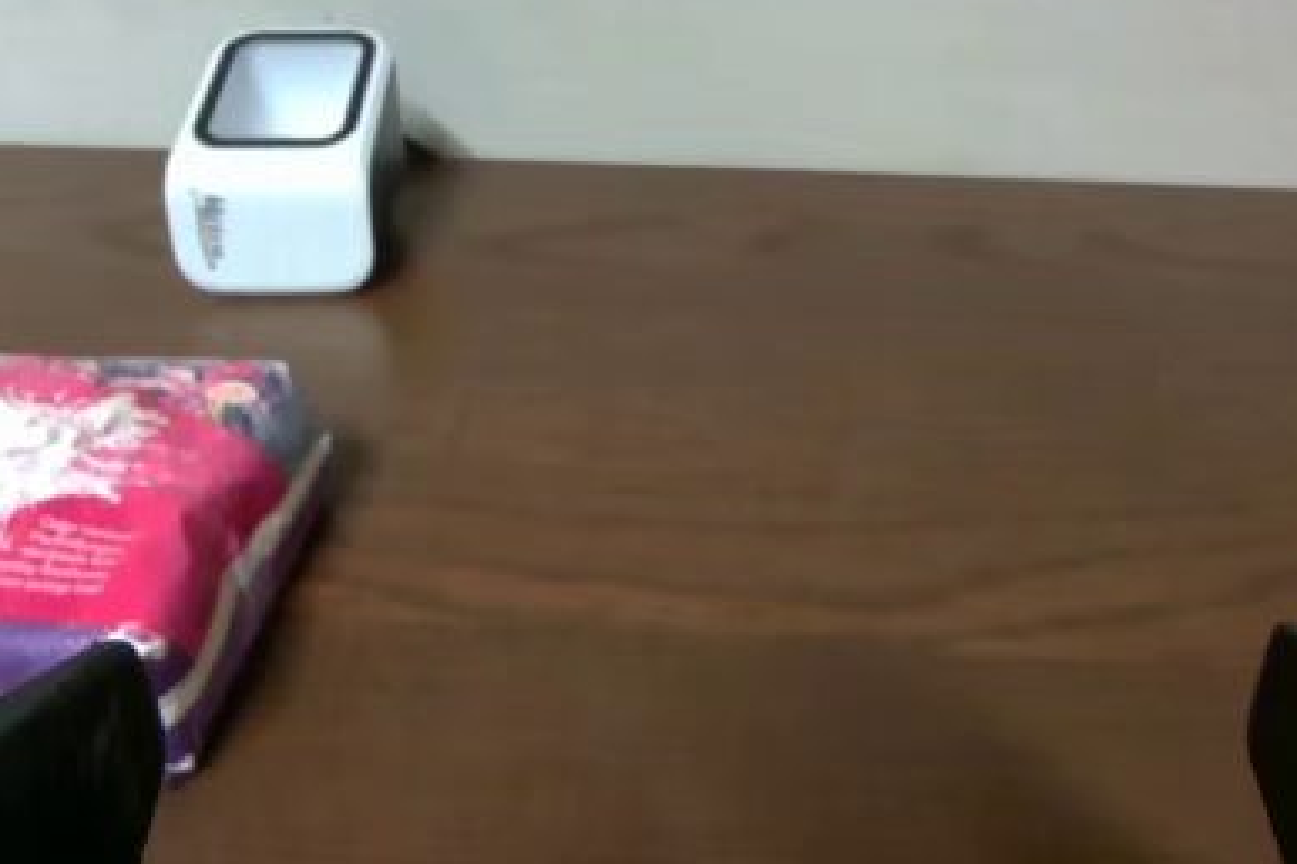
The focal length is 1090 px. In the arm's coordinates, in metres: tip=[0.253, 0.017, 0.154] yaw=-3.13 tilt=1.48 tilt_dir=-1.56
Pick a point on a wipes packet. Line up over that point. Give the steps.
Wipes packet: at (58, 502)
Where the gripper would land: below the picture
Error right in the picture ~ -0.159 m
Error up in the picture ~ 0.149 m
Picture right, in the arm's axes = (cos(yaw), sin(yaw)) = (cos(-3.13), sin(-3.13)) = (-1.000, -0.012)
Picture up, in the arm's axes = (-sin(yaw), cos(yaw)) = (0.012, -1.000)
Move = error right * picture right + error up * picture up = -0.159 * (-1.000, -0.012) + 0.149 * (0.012, -1.000) = (0.161, -0.147) m
Goal = tip + move = (0.253, 0.017) + (0.161, -0.147) = (0.414, -0.130) m
Length of the move = sqrt(0.161**2 + (-0.147)**2) = 0.218 m
Already lined up (within 0.02 m)? 0.218 >= 0.02, so no
